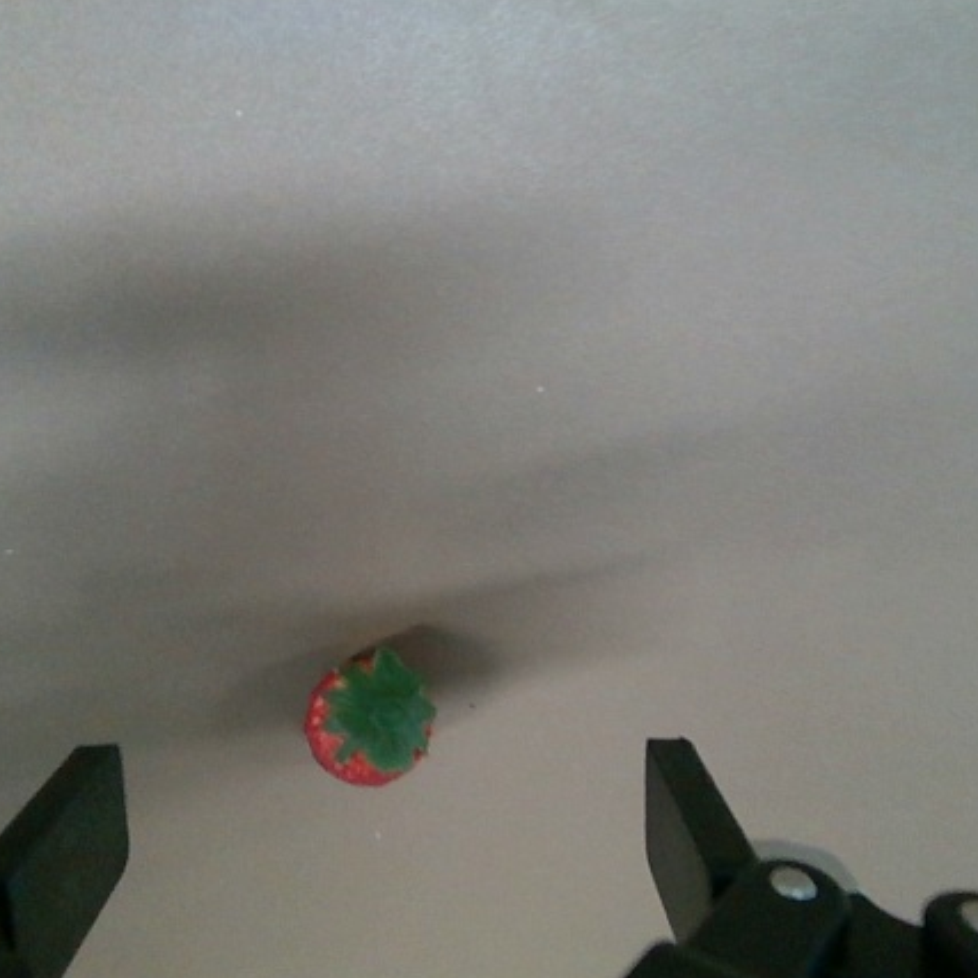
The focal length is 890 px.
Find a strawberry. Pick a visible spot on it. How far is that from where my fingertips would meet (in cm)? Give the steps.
Where the fingertips would meet: pixel (387, 759), depth ≈ 16.4 cm
Strawberry: pixel (372, 713), depth ≈ 22.8 cm
Ahead = object depth - fingertip depth = 22.8 - 16.4 = 6.4 cm
Right of the fingertips ≈ -0.8 cm
Down from the fingertips ≈ 1.1 cm
Straight-line distance = sqrt(ahead^2 + right^2 + down^2) = sqrt(6.4^2 + (-0.8)^2 + 1.1^2) = 6.5 cm
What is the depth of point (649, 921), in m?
0.28
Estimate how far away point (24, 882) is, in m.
0.12
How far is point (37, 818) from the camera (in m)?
0.12
